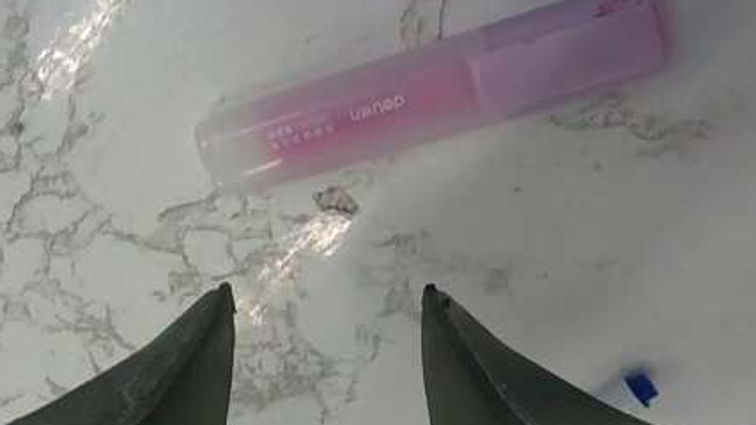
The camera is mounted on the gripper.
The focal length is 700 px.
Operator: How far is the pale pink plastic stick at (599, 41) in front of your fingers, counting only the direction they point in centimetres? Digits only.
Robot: 4.7
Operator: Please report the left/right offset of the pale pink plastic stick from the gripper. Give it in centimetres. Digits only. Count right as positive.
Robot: 6.1
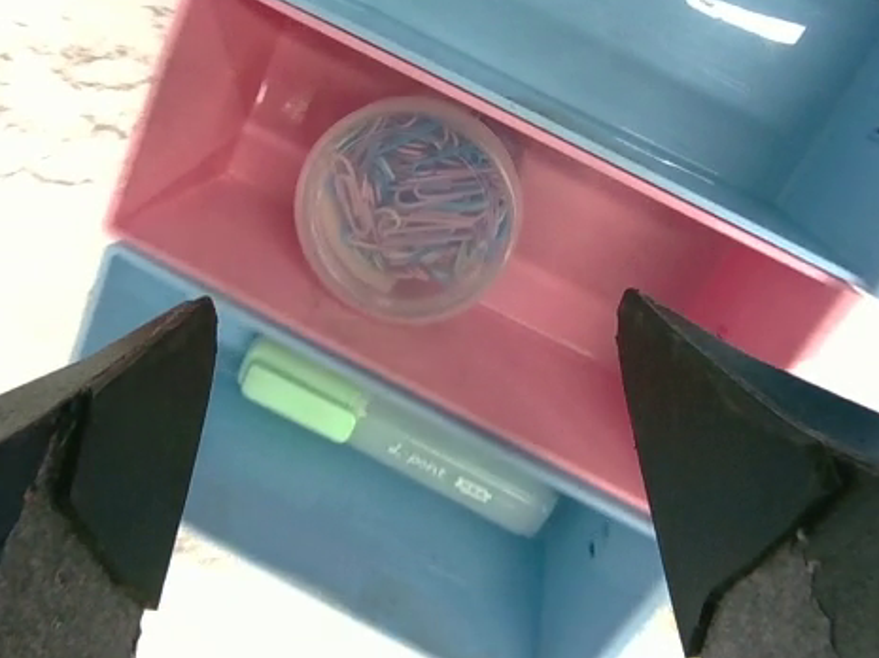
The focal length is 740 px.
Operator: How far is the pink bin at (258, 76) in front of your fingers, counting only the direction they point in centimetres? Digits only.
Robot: 10.7
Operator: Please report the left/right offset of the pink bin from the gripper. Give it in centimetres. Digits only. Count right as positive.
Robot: -5.1
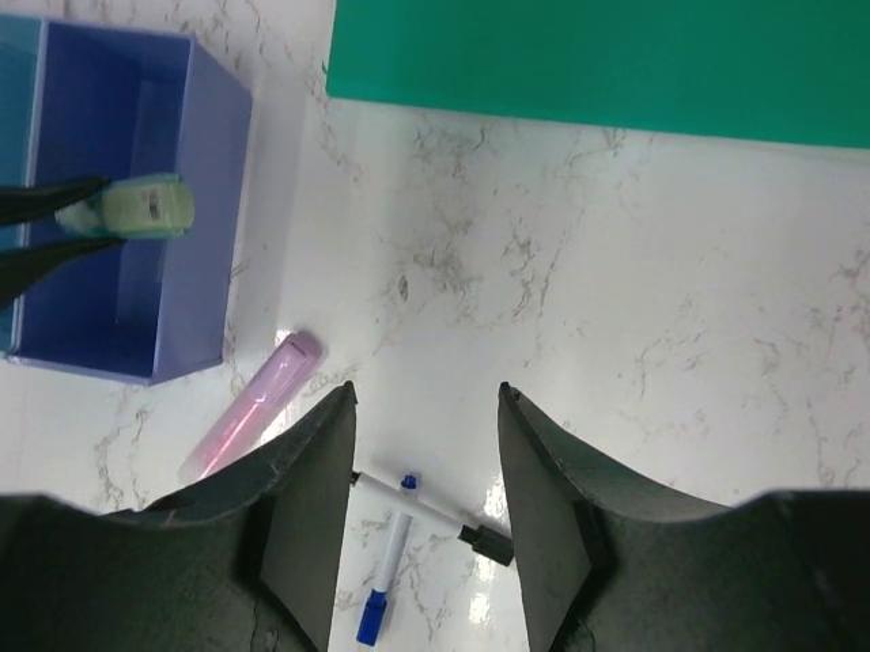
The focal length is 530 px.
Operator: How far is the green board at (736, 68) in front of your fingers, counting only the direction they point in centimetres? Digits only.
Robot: 17.0
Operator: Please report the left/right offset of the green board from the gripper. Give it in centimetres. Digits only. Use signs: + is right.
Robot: 14.5
